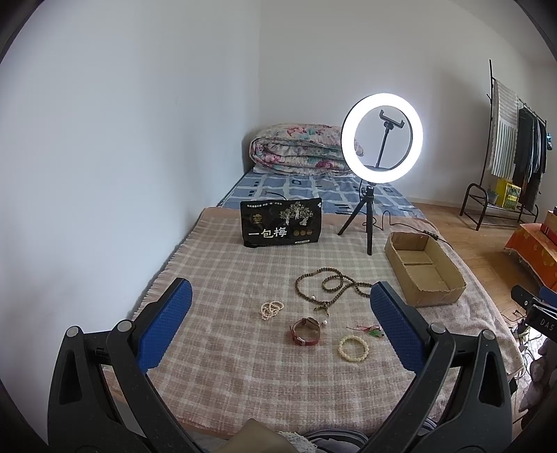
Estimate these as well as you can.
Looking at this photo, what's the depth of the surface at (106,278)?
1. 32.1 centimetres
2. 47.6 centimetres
1

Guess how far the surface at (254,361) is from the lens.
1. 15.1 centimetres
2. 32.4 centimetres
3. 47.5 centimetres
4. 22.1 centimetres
2

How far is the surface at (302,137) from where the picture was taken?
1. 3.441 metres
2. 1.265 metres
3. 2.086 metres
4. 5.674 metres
2

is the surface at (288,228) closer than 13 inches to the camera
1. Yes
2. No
2

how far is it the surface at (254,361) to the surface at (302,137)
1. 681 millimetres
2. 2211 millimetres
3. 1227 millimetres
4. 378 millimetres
3

